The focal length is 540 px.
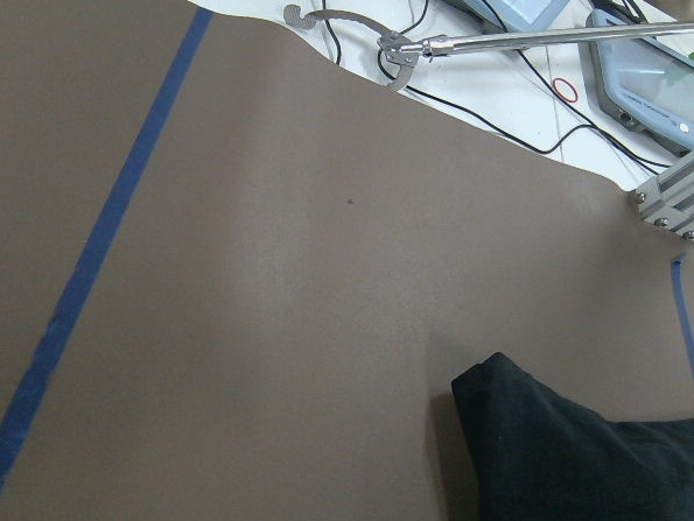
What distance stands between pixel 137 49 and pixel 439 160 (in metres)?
0.208

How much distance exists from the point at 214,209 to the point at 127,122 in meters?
0.068

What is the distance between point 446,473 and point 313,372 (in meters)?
0.085

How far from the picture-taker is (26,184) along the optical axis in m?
0.259

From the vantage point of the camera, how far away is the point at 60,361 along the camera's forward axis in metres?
0.228

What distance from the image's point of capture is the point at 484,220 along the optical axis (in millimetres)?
375

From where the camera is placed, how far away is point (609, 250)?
414 mm

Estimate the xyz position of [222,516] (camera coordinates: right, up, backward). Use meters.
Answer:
(-0.051, -0.106, -0.224)

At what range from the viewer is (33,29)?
0.304m

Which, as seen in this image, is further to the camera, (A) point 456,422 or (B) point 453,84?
(B) point 453,84

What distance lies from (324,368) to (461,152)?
209 millimetres

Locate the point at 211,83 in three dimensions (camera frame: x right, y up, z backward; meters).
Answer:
(-0.083, 0.109, -0.336)

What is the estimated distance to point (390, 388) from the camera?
283 millimetres

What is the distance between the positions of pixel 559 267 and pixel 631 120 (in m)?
0.458

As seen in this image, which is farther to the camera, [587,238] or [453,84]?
[453,84]

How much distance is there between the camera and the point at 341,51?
1.888ft

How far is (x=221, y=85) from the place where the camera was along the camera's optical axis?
338mm

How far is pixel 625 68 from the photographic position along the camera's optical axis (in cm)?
77.1

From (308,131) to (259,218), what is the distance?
8.0cm

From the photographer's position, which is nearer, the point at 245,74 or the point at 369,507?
the point at 369,507

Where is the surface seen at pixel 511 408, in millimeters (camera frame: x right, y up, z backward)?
(90, -81, -295)

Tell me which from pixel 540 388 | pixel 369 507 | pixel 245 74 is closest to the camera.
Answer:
pixel 369 507

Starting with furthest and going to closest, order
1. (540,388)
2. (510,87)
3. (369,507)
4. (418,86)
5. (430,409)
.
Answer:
(510,87) > (418,86) > (540,388) > (430,409) > (369,507)
